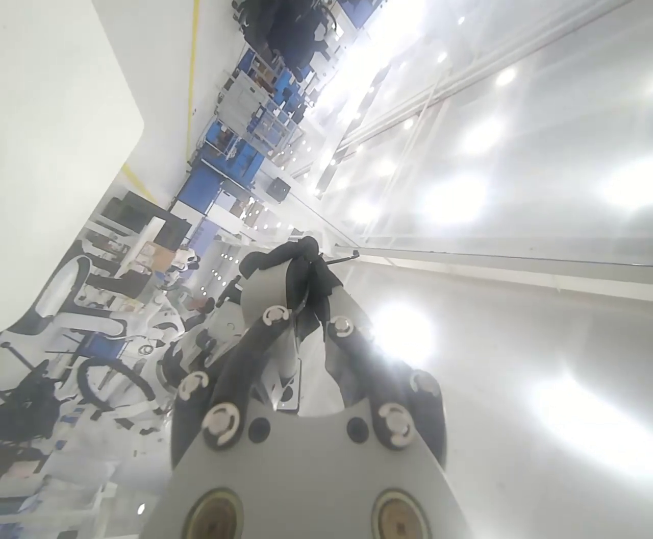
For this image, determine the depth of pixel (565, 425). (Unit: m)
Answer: approximately 2.99m
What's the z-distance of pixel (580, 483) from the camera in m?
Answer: approximately 2.78m
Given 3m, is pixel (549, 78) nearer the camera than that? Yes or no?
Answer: no
